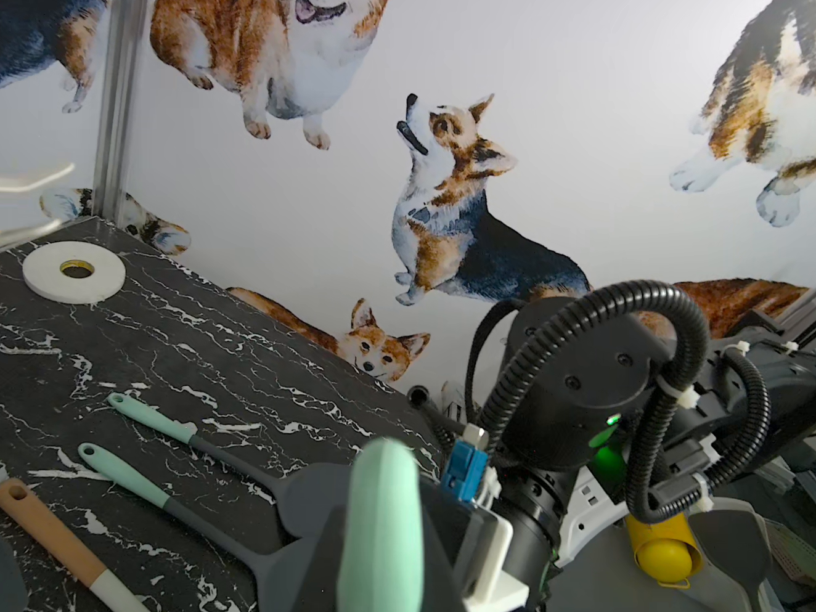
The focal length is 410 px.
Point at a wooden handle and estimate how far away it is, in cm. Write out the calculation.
Location: (16, 497)
Edge pixels: (0, 483), (96, 579)
Apparent size = sqrt((96 - 0)^2 + (579 - 483)^2) = 136 px
Physical size: about 12.3 cm
Depth = focal length * physical size / apparent size = 410 * 12.3 / 136 = 37.1 cm
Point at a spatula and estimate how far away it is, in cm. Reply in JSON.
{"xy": [308, 492], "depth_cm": 51.5}
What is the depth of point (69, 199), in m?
0.688
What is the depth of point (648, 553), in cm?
65.3
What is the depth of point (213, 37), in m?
0.609
